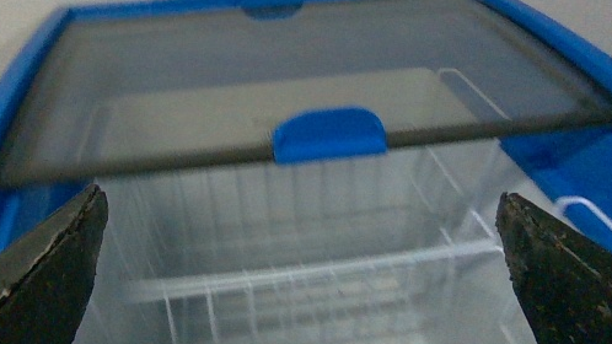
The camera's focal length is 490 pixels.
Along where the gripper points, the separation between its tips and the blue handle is 0.204m.
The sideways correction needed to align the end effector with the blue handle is 0.041m right.
